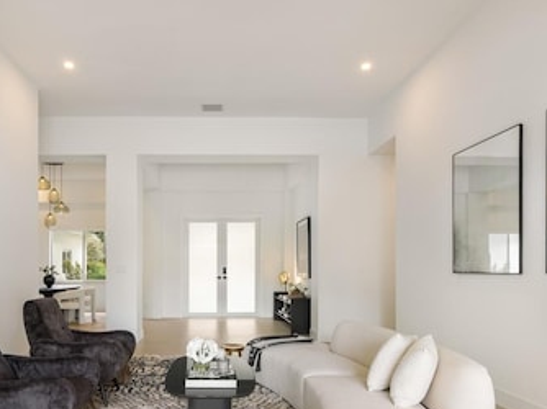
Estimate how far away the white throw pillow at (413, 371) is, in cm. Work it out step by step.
Opposite edges: (431, 335), (399, 407)
Real span ≈ 41.5 cm
Apparent span = √((431 - 399)² + (407 - 335)²) = 79 px
Focal length ≈ 450 px
Depth = focal length × real span / apparent span = 450 × 41.5 / 79 = 236.4 cm
